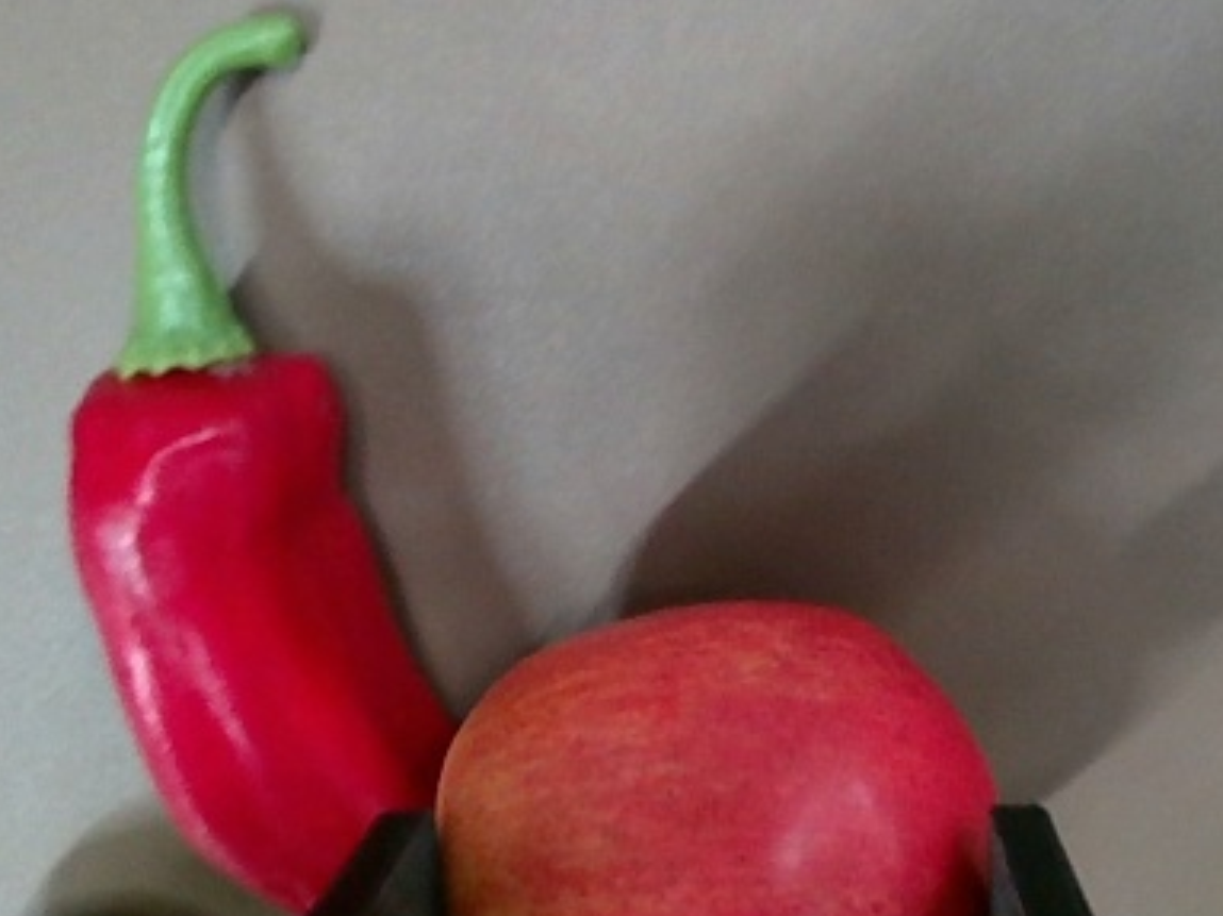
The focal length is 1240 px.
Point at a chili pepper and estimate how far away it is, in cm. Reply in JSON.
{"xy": [231, 595], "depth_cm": 16.3}
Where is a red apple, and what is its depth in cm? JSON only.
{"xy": [716, 872], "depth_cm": 13.8}
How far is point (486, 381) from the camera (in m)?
0.19
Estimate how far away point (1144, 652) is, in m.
0.19
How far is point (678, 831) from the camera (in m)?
0.14
